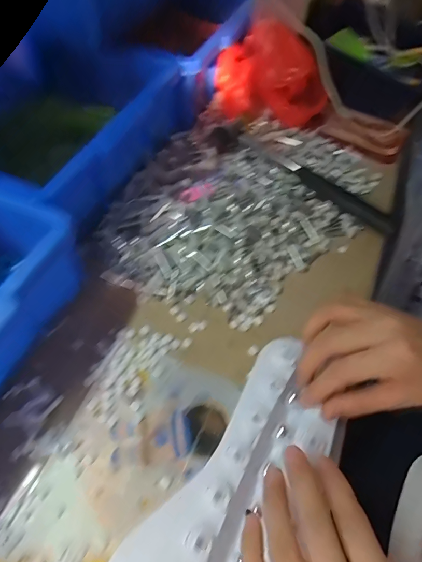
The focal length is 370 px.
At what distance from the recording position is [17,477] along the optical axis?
26.9cm

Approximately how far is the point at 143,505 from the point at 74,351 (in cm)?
13.6

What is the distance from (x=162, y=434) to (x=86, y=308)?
0.441 ft

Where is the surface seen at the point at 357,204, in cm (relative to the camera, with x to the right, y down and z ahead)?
(15.7, -8.2, 39.6)

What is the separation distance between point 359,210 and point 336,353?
20.1 centimetres

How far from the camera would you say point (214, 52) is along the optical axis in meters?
0.452

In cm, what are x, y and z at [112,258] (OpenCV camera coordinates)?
(-9.6, -2.2, 35.9)

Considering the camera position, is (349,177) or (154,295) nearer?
(154,295)

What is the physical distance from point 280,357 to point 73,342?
182mm

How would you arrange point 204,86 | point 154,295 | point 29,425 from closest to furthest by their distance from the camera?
point 29,425 → point 154,295 → point 204,86

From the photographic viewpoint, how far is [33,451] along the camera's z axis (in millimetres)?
276

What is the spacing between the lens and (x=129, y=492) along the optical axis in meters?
0.267

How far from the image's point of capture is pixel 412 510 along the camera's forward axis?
0.927 ft

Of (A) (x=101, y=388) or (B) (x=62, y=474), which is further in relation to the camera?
(A) (x=101, y=388)

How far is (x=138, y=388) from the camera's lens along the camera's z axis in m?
0.306

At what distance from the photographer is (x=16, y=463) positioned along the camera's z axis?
273 mm

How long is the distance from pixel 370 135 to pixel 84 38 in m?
0.362

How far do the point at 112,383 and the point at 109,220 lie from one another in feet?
0.563

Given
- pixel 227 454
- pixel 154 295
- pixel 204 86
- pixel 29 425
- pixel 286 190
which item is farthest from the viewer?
pixel 204 86

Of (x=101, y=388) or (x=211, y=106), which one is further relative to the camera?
(x=211, y=106)

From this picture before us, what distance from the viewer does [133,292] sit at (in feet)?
1.160

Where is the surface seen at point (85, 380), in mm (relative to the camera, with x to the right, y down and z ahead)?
(-105, 83, 308)

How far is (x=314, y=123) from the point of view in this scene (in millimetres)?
510
